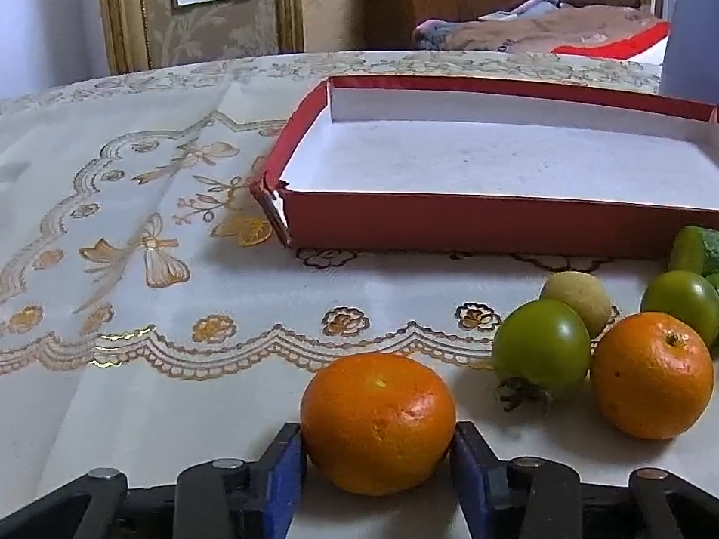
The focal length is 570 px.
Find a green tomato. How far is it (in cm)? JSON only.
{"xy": [542, 343], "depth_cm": 17.6}
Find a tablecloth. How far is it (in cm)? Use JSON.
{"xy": [6, 328], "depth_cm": 21.8}
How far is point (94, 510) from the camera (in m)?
0.079
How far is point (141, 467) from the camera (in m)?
0.165
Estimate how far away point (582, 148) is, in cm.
37.1
